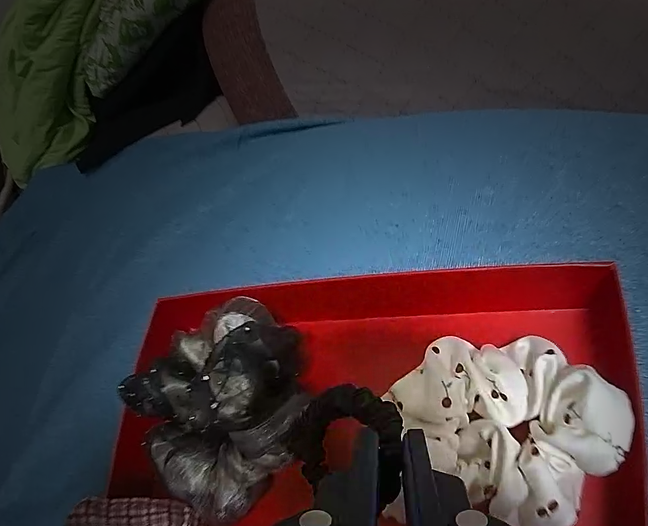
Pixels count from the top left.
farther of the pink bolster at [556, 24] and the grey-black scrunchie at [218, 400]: The pink bolster
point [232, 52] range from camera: 0.36 m
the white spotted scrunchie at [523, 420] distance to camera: 0.12 m
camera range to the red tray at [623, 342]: 0.12 m
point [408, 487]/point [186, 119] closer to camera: Point [408, 487]
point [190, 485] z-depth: 0.15 m
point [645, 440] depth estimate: 0.09 m
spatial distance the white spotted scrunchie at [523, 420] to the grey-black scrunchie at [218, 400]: 0.12 m
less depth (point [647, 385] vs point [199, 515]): Point [647, 385]
